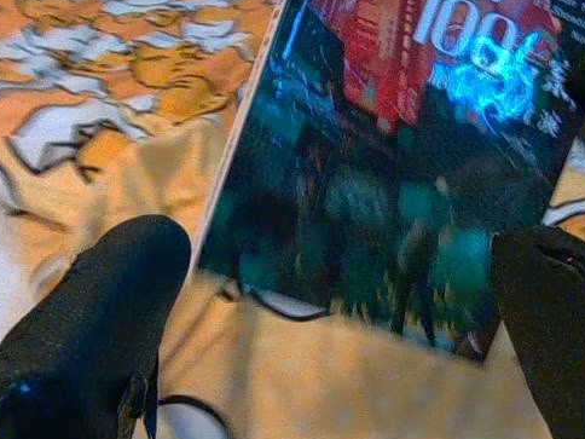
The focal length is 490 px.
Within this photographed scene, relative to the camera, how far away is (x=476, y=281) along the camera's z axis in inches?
8.77

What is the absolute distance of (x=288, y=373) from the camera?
34.8cm

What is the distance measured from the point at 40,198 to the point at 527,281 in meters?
0.413

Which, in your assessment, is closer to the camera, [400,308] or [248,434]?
[400,308]

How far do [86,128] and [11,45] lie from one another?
0.434 m

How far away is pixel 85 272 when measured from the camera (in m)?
0.076

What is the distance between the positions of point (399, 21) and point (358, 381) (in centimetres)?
24.3

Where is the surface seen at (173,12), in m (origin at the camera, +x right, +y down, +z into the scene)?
(-0.234, -0.408, 0.959)

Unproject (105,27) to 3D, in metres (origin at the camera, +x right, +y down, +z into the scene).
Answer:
(-0.332, -0.342, 0.866)

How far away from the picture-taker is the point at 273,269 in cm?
22.2

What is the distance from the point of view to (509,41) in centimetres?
21.2

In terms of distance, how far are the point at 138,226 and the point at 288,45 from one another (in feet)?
0.467

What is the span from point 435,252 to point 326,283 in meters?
0.051

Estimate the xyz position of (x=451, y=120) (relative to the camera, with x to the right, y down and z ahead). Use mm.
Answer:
(71, -44, 215)

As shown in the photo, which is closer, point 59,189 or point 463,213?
point 463,213

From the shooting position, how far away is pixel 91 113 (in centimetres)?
49.4

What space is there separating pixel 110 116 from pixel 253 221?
34.4 cm

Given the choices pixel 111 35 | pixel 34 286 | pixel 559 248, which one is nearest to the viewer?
pixel 559 248

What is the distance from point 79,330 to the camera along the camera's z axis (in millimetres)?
65

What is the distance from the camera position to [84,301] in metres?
0.069

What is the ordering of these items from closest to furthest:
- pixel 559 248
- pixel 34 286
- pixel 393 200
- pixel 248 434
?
pixel 559 248 < pixel 393 200 < pixel 248 434 < pixel 34 286

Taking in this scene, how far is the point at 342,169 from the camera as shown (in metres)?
0.217

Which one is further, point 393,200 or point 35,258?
point 35,258
